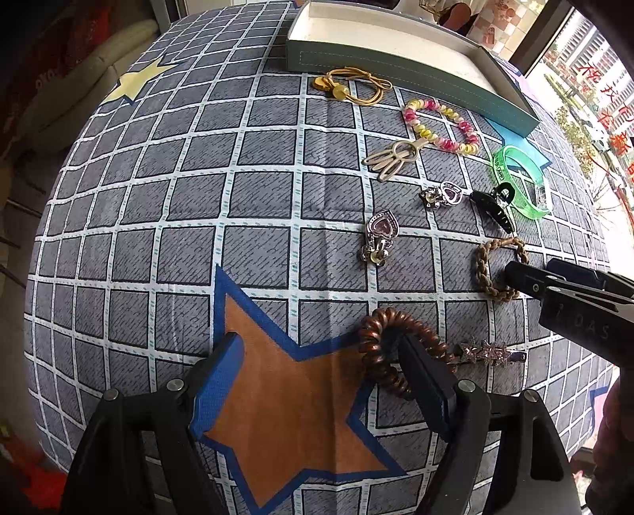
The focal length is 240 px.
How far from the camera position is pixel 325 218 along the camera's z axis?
13.7 centimetres

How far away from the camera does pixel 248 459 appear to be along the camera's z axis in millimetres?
104

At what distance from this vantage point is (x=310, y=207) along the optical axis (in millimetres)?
138

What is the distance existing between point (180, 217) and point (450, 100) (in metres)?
0.264

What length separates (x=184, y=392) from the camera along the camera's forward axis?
0.068 metres

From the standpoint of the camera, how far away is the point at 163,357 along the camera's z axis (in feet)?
0.370

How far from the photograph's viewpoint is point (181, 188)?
13.6cm

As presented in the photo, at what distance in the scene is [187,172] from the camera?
139 mm

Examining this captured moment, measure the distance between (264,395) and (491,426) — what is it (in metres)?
0.107

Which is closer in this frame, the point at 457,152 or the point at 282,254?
the point at 282,254

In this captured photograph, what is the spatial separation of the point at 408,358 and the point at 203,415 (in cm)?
8.5

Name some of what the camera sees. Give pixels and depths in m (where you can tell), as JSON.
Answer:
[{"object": "brown spiral hair tie", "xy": [376, 337]}, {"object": "beige clip", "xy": [392, 159], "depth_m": 0.149}, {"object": "star hair clip", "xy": [491, 355], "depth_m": 0.120}]

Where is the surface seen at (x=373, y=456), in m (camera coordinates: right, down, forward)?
(0.031, 0.107, 0.109)

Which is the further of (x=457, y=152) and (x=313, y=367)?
(x=457, y=152)

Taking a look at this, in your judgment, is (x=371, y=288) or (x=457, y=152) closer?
(x=371, y=288)

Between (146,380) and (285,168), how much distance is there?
0.517ft

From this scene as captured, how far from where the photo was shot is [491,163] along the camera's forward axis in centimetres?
16.5

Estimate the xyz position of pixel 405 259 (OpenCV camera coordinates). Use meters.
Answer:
(0.050, -0.007, 0.136)
